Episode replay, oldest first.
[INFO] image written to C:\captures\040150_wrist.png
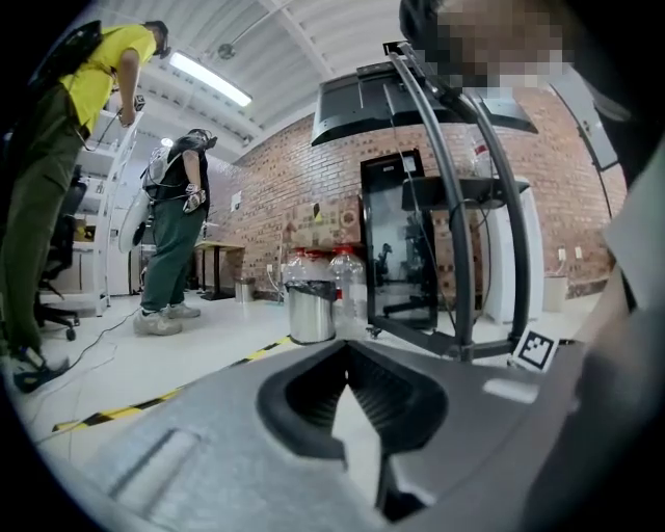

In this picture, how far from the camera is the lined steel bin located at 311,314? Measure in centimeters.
64.7 cm
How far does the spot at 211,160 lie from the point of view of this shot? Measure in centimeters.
292.0 cm
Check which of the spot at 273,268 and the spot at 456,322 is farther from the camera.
the spot at 273,268
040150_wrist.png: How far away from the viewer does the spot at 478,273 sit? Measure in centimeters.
88.0 cm
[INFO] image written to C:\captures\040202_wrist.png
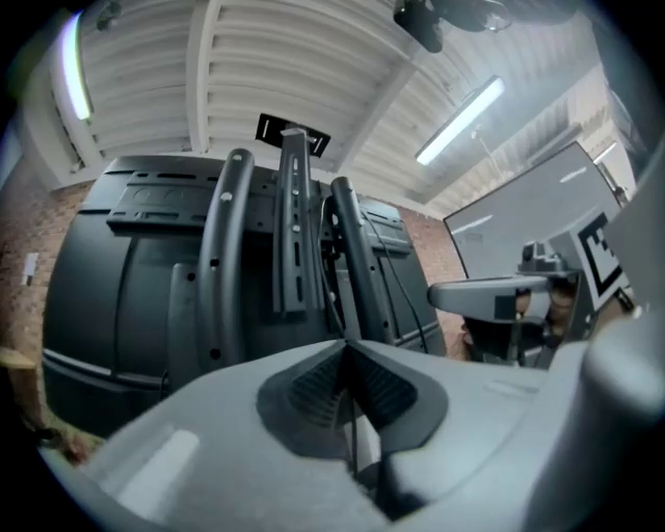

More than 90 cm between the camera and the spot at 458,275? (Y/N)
Y
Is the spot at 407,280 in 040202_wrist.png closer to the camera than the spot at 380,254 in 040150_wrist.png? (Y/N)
Y
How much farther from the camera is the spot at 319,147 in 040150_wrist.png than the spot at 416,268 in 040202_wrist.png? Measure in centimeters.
93.5 cm
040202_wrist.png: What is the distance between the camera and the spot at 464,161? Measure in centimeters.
166.3 cm
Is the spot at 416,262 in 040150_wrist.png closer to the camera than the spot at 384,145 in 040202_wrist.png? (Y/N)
Y
